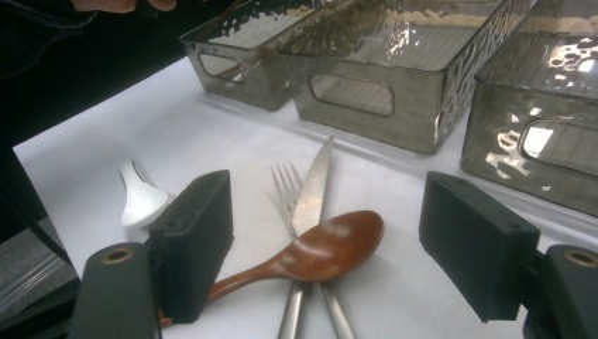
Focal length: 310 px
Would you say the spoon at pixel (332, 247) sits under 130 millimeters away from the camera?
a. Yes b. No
b
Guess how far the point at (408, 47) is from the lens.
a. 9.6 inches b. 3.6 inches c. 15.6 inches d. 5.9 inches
c
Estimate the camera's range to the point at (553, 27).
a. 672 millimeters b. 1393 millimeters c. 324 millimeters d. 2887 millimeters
c
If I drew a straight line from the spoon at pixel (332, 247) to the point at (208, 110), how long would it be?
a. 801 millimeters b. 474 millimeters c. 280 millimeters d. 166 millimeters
c
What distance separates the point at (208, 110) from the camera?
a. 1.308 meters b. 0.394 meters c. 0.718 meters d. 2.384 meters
b
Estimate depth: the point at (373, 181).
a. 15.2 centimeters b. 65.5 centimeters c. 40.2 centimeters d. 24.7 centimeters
d
